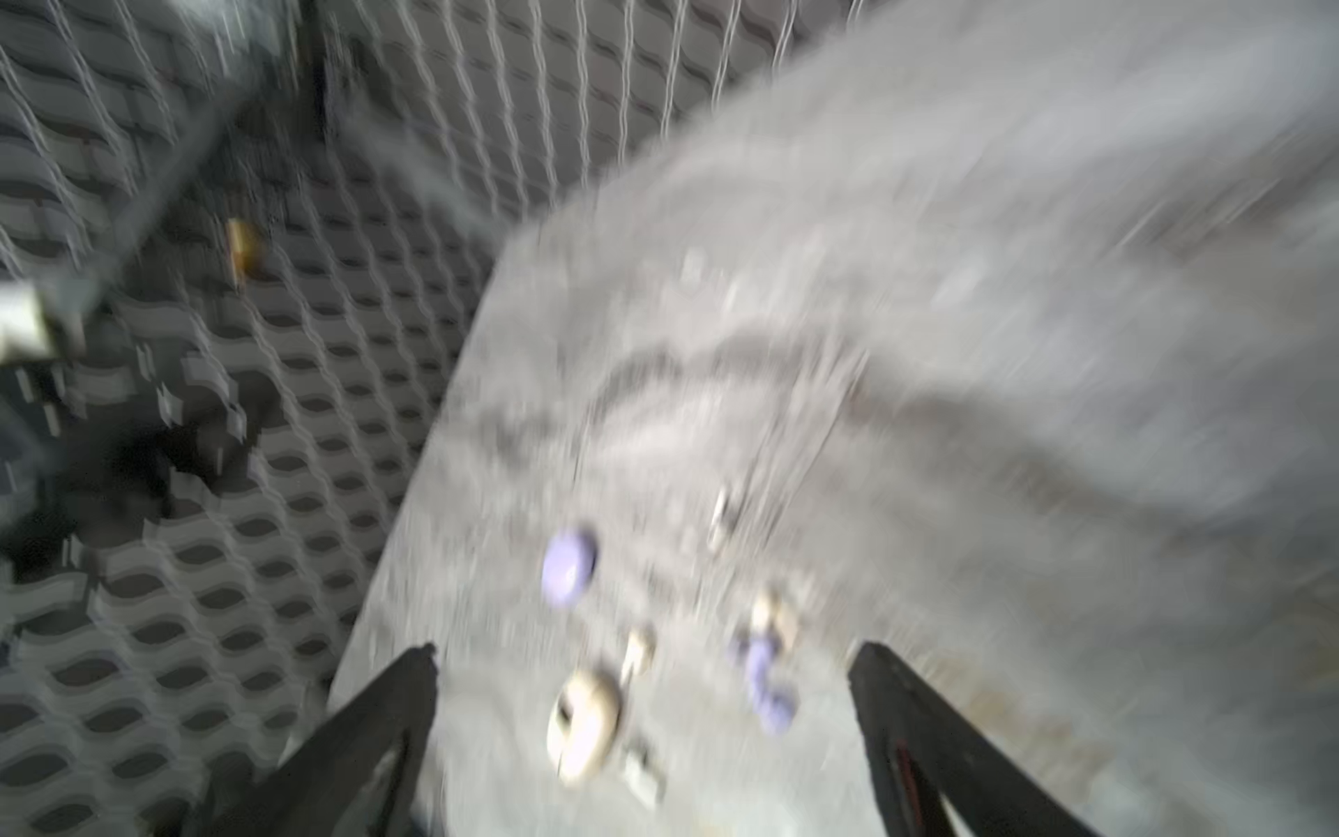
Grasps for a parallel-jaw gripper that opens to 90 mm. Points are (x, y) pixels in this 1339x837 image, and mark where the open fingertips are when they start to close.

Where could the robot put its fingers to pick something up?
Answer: [[560, 619], [586, 526]]

